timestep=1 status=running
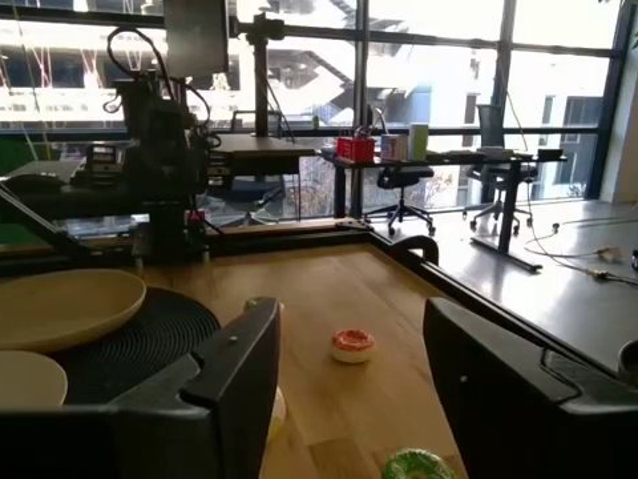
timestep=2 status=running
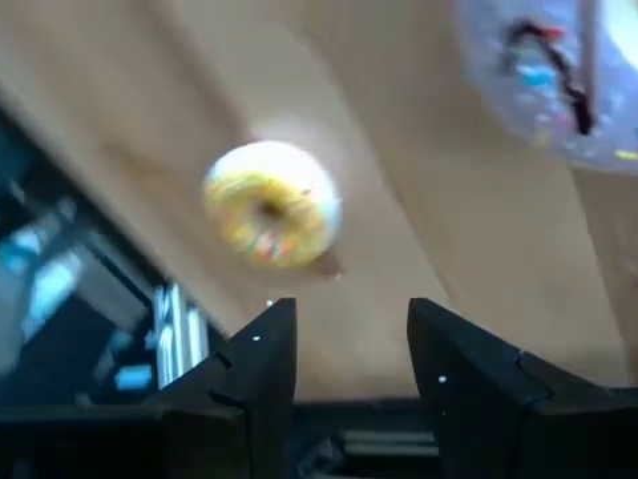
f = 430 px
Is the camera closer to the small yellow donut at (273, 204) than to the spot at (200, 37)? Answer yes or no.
No.
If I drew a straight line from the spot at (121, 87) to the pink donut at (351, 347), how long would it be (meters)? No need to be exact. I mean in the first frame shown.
0.4 metres.
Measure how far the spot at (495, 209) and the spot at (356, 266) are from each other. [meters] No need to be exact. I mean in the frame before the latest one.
3.7 metres.
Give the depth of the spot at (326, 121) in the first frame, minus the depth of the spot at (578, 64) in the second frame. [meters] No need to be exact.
3.6 metres.
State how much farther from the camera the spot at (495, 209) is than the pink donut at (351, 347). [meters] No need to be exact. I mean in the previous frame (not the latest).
3.6 metres.
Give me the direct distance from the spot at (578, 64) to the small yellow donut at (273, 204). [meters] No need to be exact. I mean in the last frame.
0.1 metres.
